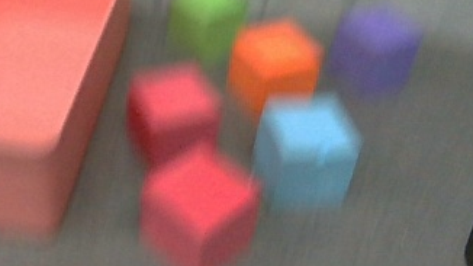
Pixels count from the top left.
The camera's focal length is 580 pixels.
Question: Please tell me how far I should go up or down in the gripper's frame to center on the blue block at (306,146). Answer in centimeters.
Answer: 15.8 down

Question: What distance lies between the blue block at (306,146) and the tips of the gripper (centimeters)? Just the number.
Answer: 33.9

